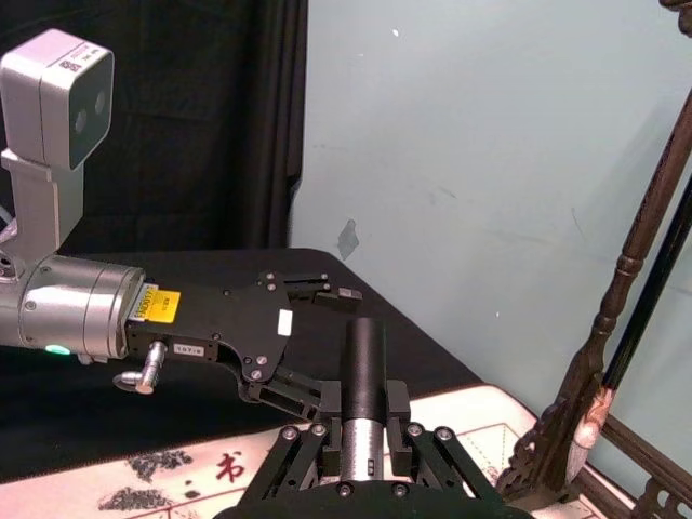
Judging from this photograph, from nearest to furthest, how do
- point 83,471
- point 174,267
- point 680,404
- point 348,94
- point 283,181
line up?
point 83,471
point 680,404
point 174,267
point 348,94
point 283,181

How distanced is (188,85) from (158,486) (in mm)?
695

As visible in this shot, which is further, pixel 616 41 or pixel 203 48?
pixel 203 48

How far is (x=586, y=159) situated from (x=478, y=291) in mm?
181

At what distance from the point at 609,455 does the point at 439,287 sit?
0.828 feet

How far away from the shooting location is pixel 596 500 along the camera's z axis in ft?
0.90

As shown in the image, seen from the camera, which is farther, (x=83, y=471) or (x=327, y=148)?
(x=327, y=148)

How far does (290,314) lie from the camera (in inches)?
11.09

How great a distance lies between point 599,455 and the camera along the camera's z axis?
14.46 inches

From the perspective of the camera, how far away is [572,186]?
1.285ft

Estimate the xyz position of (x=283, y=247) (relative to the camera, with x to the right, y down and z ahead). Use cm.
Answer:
(-13.4, -2.9, 96.0)

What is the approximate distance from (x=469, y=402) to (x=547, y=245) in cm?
17.6

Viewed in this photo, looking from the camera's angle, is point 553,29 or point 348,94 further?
point 348,94

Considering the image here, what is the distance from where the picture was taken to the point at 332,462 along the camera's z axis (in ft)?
0.47

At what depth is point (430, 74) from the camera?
1.788ft

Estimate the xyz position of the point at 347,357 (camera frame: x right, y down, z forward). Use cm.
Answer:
(0.2, 3.9, 16.9)

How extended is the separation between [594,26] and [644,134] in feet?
0.36

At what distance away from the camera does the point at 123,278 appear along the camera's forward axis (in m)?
0.26

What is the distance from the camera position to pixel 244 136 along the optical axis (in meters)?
0.87

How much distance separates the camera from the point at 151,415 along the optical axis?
358 mm

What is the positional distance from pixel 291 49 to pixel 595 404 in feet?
2.59

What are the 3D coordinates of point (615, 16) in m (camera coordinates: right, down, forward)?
(0.227, -0.203, 0.353)

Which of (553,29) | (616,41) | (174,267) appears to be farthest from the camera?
(174,267)
